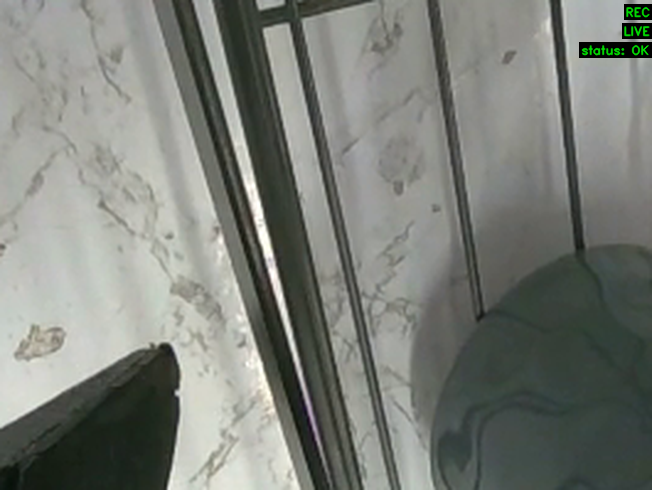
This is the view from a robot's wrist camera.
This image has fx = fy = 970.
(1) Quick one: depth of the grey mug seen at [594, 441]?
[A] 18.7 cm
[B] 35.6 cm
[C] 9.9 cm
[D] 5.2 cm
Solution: A
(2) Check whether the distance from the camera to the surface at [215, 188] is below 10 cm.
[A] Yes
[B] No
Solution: B
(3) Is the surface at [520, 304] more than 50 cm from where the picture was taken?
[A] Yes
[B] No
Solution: B
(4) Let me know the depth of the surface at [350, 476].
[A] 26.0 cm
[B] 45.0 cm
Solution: A
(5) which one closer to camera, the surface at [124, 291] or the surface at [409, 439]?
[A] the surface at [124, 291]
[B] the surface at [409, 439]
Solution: A
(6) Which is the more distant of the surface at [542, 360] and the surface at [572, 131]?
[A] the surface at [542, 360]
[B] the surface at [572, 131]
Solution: B
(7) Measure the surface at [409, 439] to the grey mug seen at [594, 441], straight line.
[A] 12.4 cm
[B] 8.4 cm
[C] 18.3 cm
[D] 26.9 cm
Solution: B
